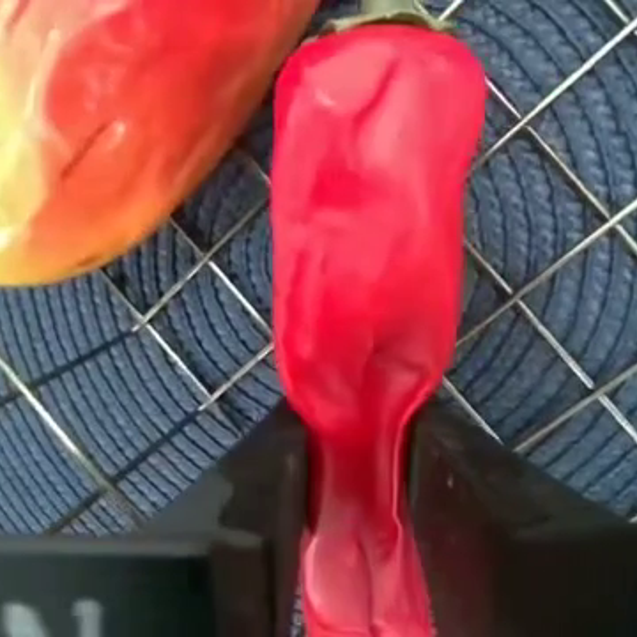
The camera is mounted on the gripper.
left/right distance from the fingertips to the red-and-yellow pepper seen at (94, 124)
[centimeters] 4.4 cm to the left
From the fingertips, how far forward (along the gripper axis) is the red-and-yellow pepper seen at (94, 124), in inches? ~0.2 in
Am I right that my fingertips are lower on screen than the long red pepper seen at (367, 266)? yes
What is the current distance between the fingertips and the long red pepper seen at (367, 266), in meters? ~0.035 m
